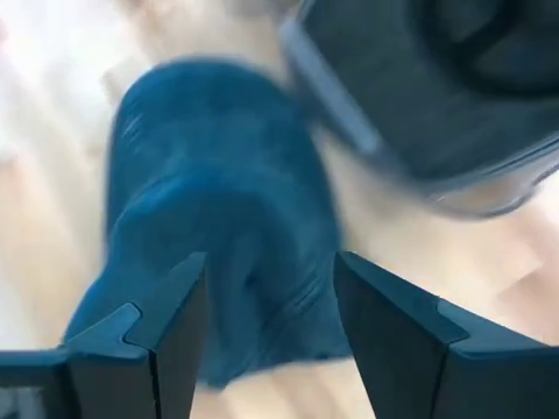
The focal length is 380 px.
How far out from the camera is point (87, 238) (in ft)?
0.869

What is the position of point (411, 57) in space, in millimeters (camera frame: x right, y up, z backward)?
(81, 94, -242)

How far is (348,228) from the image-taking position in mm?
259

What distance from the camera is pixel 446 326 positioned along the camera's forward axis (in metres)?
0.068

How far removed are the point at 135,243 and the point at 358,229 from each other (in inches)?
5.61

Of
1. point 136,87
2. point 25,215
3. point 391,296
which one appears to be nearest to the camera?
point 391,296

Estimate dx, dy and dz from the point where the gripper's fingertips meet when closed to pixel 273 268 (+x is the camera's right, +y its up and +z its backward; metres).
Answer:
(-0.004, -0.014, -0.101)

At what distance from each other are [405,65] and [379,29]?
2.9 centimetres

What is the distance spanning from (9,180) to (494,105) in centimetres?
33.4

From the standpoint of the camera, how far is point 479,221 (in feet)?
0.841

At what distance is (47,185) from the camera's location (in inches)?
10.68

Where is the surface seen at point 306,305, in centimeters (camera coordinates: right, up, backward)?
(1.4, -5.0, -20.2)

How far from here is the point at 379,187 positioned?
0.859ft

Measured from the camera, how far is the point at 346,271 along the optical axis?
0.101 meters

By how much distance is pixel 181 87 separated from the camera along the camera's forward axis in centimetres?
23.3

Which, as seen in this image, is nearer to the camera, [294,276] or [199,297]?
[199,297]

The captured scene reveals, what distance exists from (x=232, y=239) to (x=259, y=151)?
0.184 feet

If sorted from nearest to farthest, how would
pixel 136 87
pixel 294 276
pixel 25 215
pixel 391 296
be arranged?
pixel 391 296
pixel 294 276
pixel 136 87
pixel 25 215

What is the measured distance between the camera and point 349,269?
0.099 metres

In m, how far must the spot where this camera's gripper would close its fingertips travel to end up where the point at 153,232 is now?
0.119

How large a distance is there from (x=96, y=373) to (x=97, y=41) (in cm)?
31.6

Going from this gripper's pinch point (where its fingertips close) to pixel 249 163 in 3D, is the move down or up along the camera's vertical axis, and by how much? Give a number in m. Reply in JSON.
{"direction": "up", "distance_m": 0.046}

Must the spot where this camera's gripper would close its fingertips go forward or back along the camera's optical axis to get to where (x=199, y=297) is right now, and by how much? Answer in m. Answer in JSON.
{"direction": "back", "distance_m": 0.026}

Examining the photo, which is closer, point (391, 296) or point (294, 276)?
point (391, 296)

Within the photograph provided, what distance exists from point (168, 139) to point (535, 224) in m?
0.237

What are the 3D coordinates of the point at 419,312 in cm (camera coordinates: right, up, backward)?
(2.6, -1.9, -7.3)

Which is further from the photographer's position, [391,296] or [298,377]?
[298,377]
